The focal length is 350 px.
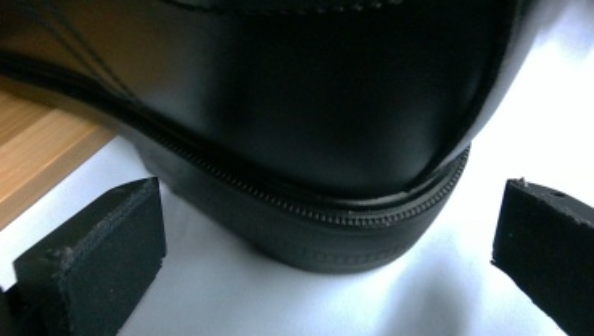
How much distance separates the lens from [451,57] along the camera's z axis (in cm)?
6.4

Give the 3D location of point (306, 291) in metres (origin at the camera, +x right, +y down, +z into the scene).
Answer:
(0.003, 0.041, 0.115)

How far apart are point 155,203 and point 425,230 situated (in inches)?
3.43

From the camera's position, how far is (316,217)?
82 millimetres

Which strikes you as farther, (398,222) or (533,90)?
(533,90)

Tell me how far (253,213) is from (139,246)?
2.8 centimetres

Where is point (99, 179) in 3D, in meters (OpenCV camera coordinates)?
(-0.076, 0.004, 0.133)

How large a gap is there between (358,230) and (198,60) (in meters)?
0.055

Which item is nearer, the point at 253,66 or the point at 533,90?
the point at 253,66

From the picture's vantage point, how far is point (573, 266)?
68 mm

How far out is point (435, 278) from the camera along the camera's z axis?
11.9cm

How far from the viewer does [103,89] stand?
9.6 cm

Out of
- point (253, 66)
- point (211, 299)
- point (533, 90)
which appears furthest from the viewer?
point (533, 90)

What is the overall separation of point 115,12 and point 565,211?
109 millimetres

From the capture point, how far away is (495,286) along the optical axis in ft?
0.382

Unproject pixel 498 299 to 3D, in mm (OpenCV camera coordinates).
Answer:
(67, 44, 116)

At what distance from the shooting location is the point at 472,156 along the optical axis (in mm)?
146

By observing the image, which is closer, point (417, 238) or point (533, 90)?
point (417, 238)

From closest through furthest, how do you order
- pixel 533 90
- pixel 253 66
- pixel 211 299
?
pixel 253 66 < pixel 211 299 < pixel 533 90

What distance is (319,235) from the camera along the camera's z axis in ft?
0.278

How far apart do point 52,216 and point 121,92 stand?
6.3 centimetres

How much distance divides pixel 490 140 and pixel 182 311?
13.9 cm

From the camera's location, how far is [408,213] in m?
0.098
